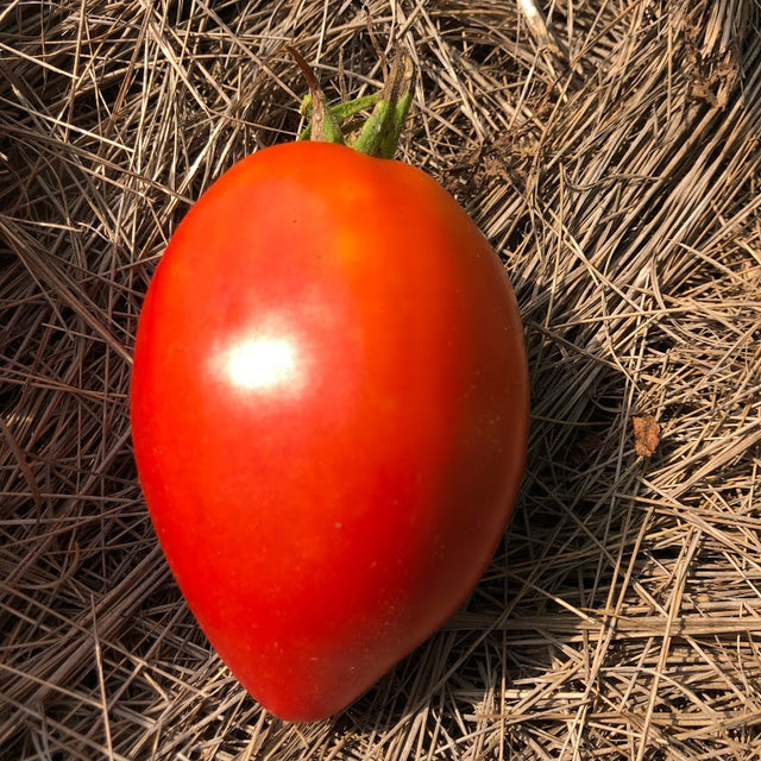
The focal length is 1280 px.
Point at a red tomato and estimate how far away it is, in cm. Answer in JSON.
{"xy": [327, 417], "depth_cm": 20.7}
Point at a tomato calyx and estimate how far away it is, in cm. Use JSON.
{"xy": [348, 111], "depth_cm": 24.2}
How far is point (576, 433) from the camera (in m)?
0.28
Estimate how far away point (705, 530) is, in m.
0.26
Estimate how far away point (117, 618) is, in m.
0.26
